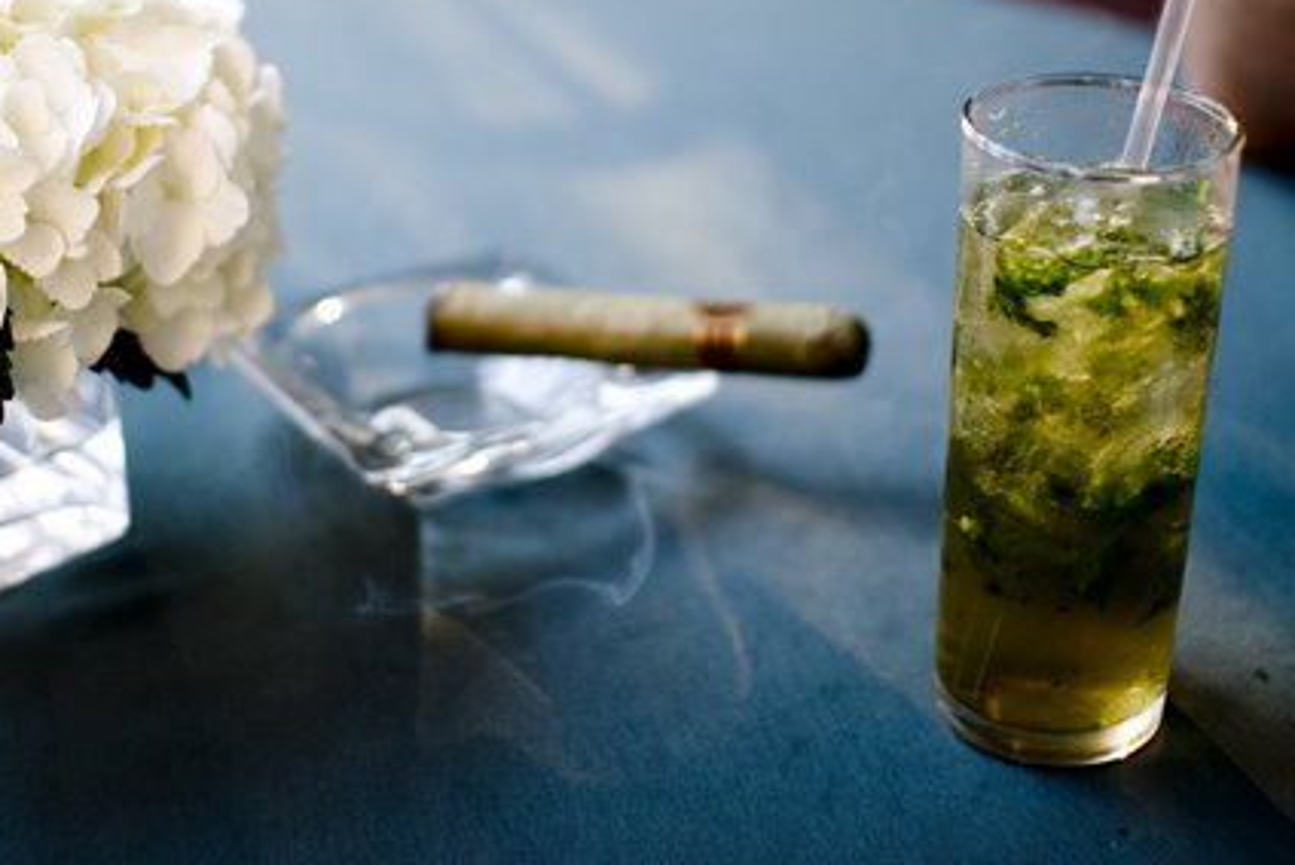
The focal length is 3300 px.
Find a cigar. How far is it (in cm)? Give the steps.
Pixel: (649, 328)
Opposite edges: (429, 313), (865, 346)
Size in pixels = sqrt((865 - 429)^2 + (346 - 313)^2) = 437 px
Real size: about 11.5 cm
Depth = focal length * real size / size in pixels = 3300 * 11.5 / 437 = 86.8 cm
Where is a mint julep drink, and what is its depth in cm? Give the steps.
Pixel: (1076, 414)
Opposite edges: (1046, 762), (1107, 77)
Size in pixels = sqrt((1107 - 1046)^2 + (762 - 77)^2) = 688 px
Real size: about 15.2 cm
Depth = focal length * real size / size in pixels = 3300 * 15.2 / 688 = 72.9 cm
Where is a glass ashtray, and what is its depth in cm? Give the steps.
Pixel: (444, 395)
Opposite edges: (242, 359), (707, 395)
Size in pixels = sqrt((707 - 242)^2 + (395 - 359)^2) = 466 px
Real size: about 12.8 cm
Depth = focal length * real size / size in pixels = 3300 * 12.8 / 466 = 90.6 cm
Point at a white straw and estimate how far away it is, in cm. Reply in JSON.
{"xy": [1165, 53], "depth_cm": 73.0}
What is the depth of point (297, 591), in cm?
81.7
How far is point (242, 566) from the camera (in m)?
0.828
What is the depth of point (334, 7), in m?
1.189
